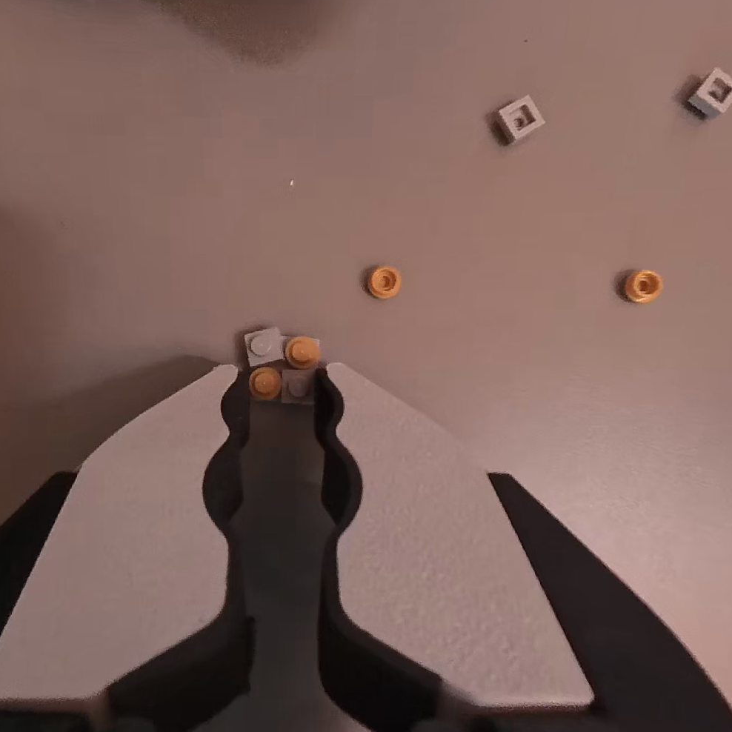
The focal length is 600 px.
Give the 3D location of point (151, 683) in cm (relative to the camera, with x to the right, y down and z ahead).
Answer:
(-2.4, 3.5, 6.0)

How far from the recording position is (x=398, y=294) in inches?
5.97

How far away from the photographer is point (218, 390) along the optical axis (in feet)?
0.369

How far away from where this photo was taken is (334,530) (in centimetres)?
14.4

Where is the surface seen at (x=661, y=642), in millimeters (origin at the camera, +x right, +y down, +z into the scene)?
(34, 32, 72)

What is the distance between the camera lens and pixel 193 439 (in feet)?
0.323

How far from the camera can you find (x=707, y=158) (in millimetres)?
164

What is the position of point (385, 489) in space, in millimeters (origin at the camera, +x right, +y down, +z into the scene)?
(2, 19, 92)

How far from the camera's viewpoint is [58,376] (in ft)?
0.457

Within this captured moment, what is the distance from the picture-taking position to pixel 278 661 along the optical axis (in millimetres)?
140

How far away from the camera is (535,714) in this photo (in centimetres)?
6.3

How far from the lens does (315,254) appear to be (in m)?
0.150
